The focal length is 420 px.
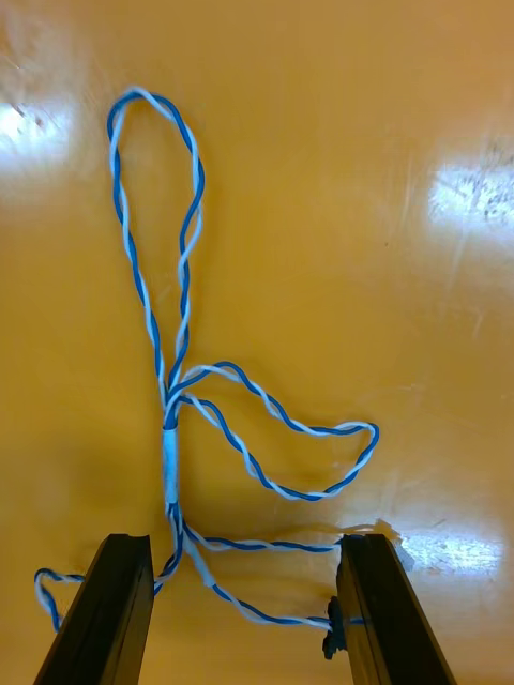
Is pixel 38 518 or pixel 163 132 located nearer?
pixel 163 132

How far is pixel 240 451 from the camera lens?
0.345 feet

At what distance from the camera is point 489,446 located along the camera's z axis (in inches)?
4.54

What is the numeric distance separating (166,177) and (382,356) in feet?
0.220

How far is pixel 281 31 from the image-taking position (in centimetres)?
8.6

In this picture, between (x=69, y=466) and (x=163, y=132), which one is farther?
(x=69, y=466)

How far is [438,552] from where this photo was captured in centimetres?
12.5

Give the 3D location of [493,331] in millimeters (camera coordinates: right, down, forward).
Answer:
(62, -3, 106)

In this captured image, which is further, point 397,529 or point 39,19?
point 397,529

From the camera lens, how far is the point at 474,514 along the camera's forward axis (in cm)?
12.2

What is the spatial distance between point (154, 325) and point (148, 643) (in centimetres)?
10.4

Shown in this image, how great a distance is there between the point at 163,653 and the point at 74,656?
76 millimetres

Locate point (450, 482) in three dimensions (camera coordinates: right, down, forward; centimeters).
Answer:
(5.7, 3.9, 11.8)

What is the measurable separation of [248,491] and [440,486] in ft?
0.177

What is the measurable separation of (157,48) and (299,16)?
30mm

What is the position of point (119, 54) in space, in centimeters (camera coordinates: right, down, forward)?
(-2.6, -5.9, 8.6)

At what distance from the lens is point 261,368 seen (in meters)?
0.106

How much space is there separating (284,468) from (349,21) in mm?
104

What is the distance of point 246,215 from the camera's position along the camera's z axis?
0.313 feet

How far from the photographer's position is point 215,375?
0.346 feet

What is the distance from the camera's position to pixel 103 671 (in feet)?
0.227
